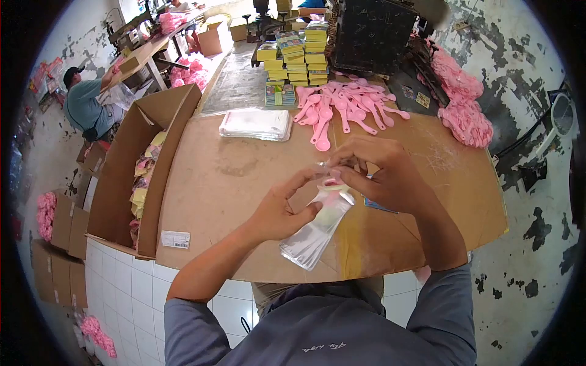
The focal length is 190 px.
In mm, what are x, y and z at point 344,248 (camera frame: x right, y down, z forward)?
(98, 142, 369)

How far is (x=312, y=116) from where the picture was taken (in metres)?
0.487

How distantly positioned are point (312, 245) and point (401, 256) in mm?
214

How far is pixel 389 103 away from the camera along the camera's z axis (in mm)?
553

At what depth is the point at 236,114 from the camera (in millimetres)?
477

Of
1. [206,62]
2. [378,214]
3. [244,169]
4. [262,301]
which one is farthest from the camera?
[206,62]

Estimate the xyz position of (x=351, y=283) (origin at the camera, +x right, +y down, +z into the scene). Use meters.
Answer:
(0.154, 0.296, 0.473)

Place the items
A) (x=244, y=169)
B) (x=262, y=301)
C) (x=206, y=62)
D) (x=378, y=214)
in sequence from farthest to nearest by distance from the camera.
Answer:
1. (x=206, y=62)
2. (x=262, y=301)
3. (x=244, y=169)
4. (x=378, y=214)

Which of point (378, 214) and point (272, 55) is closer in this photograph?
point (378, 214)

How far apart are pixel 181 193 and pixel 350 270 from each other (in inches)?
17.43

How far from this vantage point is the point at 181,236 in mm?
368

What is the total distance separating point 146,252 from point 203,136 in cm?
36.0

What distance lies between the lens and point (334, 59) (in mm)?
457

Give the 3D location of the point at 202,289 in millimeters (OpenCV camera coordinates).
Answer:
(-175, 198, 270)

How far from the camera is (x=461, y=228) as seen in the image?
360 mm

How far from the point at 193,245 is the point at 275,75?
0.548 m

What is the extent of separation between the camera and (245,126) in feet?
1.514

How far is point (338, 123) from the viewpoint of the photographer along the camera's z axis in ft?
1.653

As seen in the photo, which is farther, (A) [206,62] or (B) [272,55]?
(A) [206,62]

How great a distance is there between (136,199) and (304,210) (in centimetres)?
70.1

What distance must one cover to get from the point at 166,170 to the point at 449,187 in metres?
0.805

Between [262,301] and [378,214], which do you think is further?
[262,301]

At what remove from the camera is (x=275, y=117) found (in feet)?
1.539
